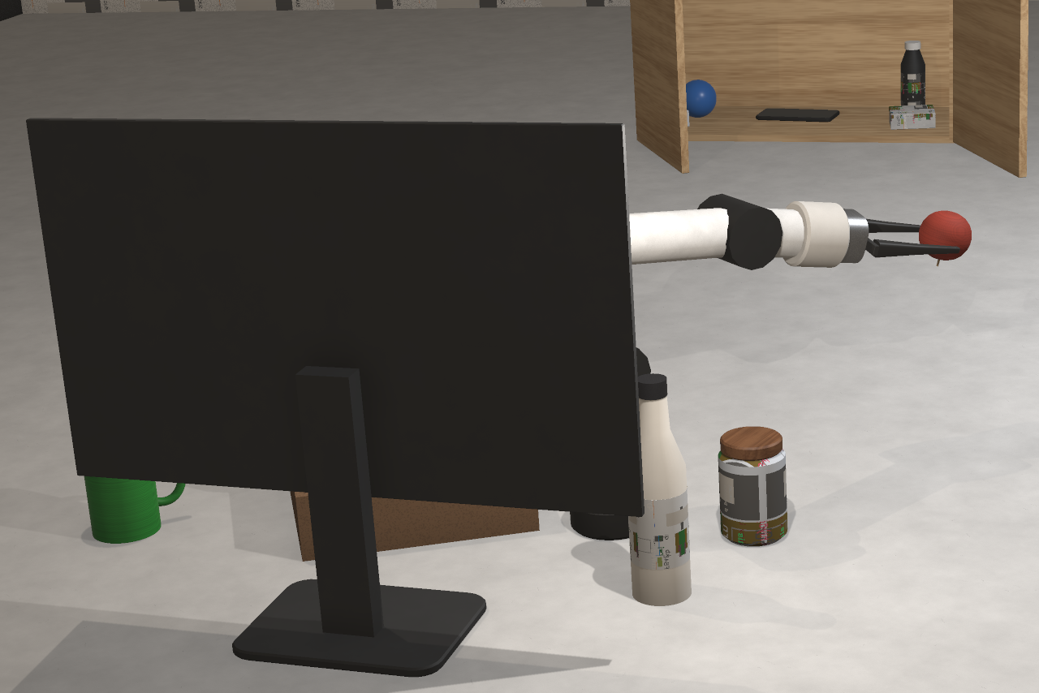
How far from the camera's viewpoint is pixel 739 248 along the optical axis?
2261 mm

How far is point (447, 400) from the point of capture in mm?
1950

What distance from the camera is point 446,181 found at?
1877mm

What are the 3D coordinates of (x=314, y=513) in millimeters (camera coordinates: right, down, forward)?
(-198, 161, 2007)

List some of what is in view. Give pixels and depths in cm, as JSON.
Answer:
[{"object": "monitor", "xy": [348, 336], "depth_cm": 196.2}]

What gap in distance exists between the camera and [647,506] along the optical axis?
6.711ft

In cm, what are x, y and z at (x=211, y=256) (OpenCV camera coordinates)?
(-29.4, -8.6, 198.3)

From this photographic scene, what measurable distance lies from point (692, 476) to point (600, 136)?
679 mm

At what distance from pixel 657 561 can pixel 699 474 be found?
0.349 meters

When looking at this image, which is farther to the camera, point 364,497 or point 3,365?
point 3,365

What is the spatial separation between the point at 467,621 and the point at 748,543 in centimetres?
33.1

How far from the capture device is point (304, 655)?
2.005 metres

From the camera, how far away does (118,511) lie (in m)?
2.306

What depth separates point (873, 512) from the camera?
2.262 m

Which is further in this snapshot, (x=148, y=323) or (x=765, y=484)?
(x=765, y=484)

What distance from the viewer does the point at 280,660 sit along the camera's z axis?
201.0cm

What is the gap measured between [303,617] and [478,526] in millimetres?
257

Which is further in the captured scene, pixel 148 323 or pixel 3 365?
pixel 3 365
